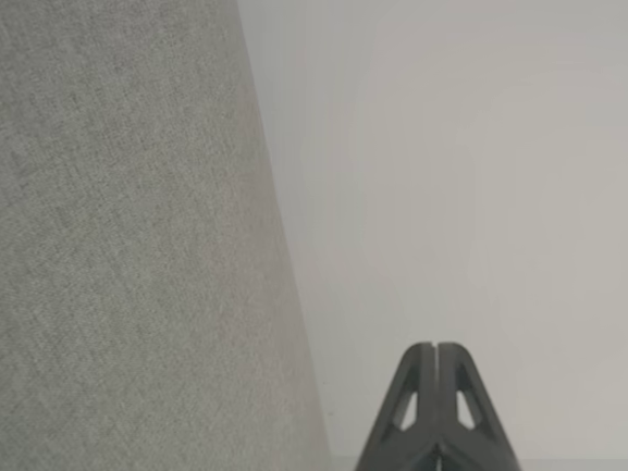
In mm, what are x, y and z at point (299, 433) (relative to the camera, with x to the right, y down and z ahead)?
(-11, 150, 408)

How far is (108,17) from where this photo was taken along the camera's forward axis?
0.733 feet

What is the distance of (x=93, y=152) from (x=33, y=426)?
9.4cm

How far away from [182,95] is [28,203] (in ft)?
0.355

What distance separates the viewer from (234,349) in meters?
0.310

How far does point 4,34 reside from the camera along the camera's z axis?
0.178 metres

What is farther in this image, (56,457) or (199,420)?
(199,420)

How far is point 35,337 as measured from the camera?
0.186 metres

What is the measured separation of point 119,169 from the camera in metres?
0.225

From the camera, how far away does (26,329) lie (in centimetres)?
18.4

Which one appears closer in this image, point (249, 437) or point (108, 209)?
point (108, 209)

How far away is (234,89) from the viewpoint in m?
0.335

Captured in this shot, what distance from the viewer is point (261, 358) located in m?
0.346

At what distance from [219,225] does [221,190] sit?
0.065 feet

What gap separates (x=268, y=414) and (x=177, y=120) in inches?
7.36

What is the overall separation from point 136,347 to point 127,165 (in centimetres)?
7.2

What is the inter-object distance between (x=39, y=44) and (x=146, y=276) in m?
0.092

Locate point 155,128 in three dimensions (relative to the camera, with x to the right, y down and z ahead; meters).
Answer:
(-0.066, -0.045, 0.250)

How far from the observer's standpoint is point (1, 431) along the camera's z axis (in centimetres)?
17.4

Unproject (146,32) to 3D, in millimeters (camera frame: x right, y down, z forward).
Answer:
(-68, -85, 248)
